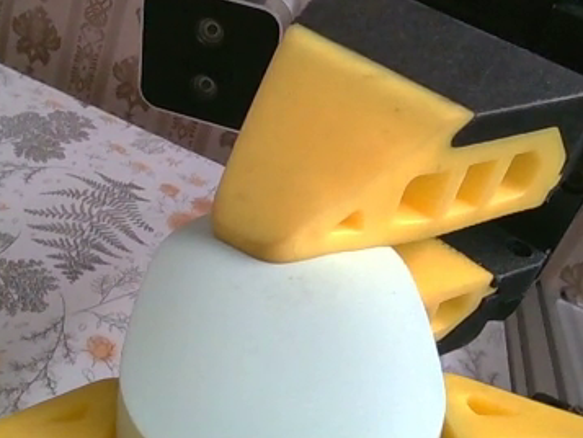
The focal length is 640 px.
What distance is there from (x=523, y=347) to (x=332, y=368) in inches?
22.70

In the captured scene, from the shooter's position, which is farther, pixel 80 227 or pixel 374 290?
pixel 80 227

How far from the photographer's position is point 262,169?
0.097 m

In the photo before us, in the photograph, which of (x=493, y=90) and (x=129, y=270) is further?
(x=129, y=270)

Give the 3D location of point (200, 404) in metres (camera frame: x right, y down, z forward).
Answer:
(-0.010, 0.020, 0.070)

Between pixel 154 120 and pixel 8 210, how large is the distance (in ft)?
0.951

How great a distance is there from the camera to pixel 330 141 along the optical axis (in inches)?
3.74

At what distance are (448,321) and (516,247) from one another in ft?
0.090

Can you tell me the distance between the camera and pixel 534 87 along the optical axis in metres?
0.103

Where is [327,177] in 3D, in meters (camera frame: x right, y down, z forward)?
(0.005, -0.006, 0.094)

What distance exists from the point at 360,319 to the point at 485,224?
0.275ft

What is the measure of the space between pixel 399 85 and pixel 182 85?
108 millimetres

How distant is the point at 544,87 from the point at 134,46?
26.93 inches

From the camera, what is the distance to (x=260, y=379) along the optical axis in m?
0.073

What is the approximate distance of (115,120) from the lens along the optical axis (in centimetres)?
68.6

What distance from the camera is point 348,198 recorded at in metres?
0.092

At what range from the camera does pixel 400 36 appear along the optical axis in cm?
10.8

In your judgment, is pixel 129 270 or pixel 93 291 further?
pixel 129 270

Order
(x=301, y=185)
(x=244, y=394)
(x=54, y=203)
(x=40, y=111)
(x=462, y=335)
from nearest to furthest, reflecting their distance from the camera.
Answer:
(x=244, y=394), (x=301, y=185), (x=462, y=335), (x=54, y=203), (x=40, y=111)

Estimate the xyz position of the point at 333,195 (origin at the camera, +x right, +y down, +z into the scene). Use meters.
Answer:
(0.006, -0.004, 0.093)

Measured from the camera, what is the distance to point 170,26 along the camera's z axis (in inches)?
7.01

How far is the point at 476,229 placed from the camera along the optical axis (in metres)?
0.153

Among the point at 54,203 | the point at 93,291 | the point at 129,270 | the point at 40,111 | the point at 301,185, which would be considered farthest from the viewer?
the point at 40,111
